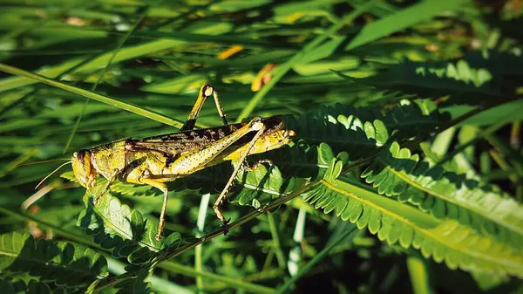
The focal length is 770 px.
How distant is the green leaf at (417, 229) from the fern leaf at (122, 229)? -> 7.0 centimeters
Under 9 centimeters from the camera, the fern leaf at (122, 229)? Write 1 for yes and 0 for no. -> 0
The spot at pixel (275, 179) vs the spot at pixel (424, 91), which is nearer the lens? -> the spot at pixel (275, 179)
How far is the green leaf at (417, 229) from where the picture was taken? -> 18.0 centimeters
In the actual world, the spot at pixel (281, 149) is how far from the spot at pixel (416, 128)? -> 3.9 centimeters
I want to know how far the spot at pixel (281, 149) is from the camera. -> 20.4 centimeters
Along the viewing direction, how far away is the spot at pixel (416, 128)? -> 21.3 centimeters
